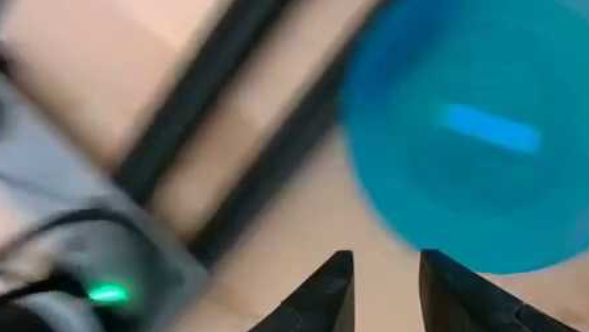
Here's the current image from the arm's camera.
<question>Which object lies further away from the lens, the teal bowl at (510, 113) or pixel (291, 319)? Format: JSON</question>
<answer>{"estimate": "teal bowl at (510, 113)"}</answer>
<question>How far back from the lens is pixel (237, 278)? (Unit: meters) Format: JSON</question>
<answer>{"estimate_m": 0.244}</answer>
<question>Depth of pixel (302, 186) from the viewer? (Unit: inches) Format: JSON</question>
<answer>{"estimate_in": 8.9}</answer>
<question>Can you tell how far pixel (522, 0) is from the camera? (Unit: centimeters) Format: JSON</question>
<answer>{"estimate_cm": 17.8}</answer>
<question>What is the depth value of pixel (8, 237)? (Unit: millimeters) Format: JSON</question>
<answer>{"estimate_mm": 269}</answer>
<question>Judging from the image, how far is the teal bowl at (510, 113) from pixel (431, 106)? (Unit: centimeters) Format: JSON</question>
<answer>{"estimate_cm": 3.6}</answer>
